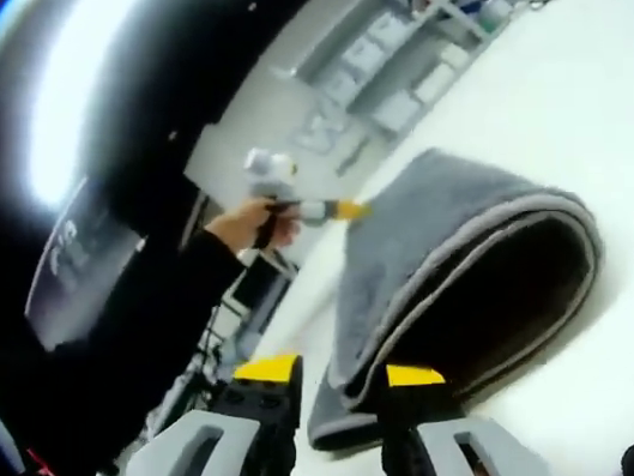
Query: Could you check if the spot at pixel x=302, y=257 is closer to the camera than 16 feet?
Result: yes
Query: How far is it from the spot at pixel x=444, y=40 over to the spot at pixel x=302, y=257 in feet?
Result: 10.1 feet
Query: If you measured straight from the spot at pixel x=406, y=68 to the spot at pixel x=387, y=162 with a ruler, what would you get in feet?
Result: 6.8 feet
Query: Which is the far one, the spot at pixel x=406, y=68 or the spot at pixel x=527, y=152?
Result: the spot at pixel x=406, y=68
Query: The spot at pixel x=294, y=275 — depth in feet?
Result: 9.5 feet
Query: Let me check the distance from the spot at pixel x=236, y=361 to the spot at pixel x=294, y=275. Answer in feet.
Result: 3.9 feet
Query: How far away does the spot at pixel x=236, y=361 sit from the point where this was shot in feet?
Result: 7.2 feet
